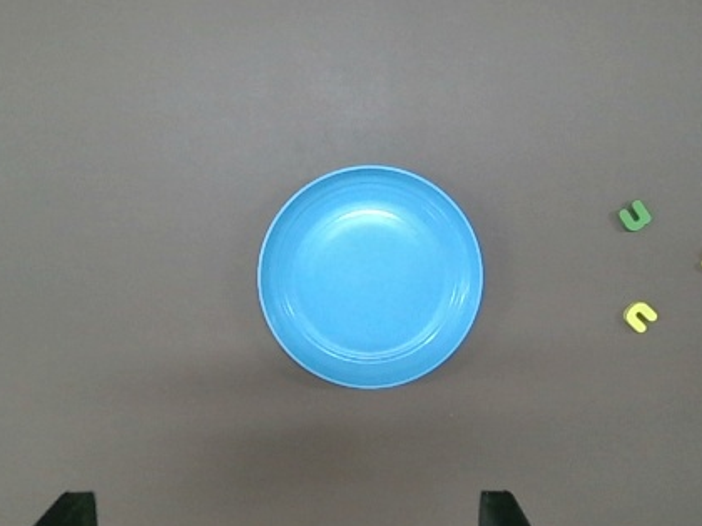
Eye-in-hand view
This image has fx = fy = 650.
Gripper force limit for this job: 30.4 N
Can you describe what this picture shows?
A blue plate sits on a plain grey-brown surface, with a small green U-shaped piece and a small yellow curved piece to its right and two dark gripper tips at the bottom edge.
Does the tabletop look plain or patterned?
Plain
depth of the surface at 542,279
approximately 599mm
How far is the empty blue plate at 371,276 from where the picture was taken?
approximately 588mm
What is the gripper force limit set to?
30.4 N
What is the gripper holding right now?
Nothing
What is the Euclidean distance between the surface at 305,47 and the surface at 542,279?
approximately 301mm
